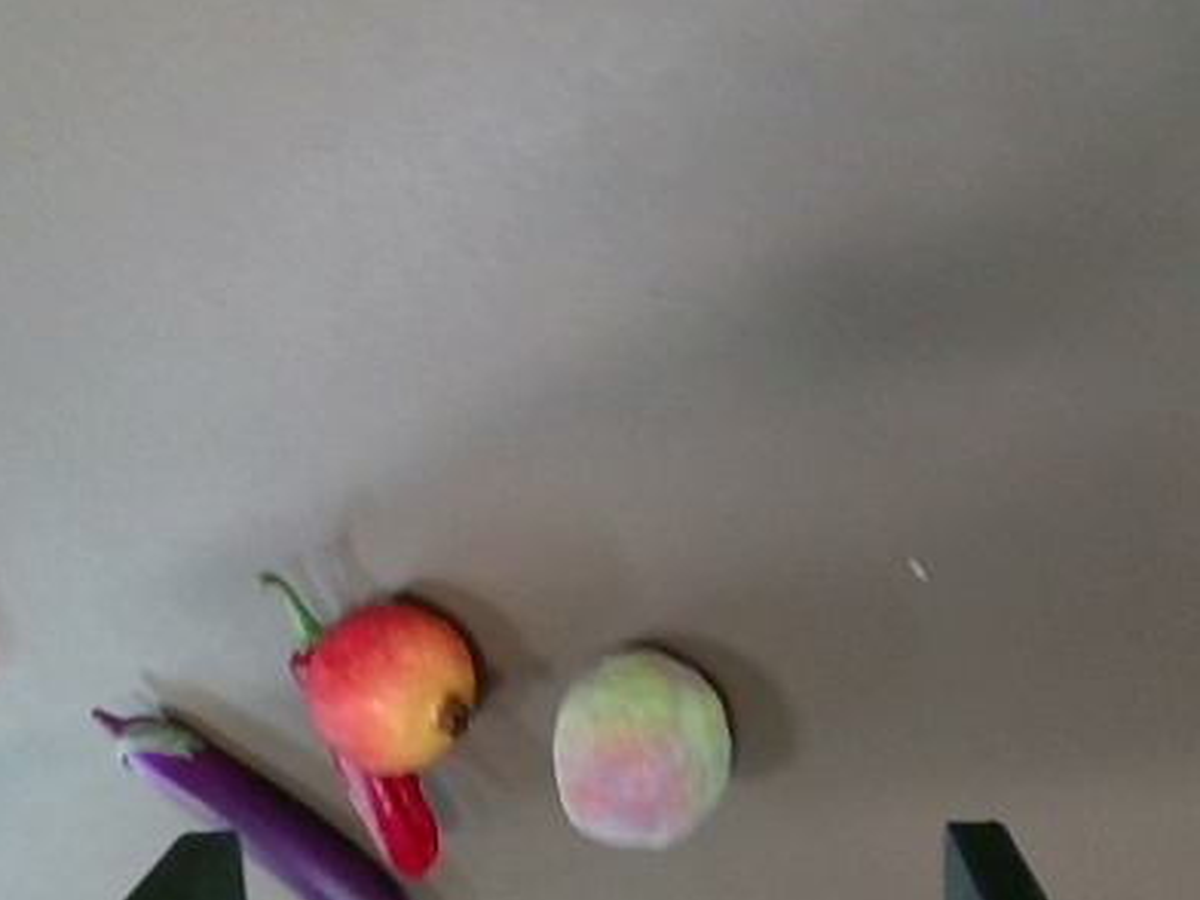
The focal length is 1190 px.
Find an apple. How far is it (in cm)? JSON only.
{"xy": [384, 678], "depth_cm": 52.8}
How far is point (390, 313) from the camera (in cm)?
50.0
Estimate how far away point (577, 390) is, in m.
0.47
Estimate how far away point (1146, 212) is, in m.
0.34
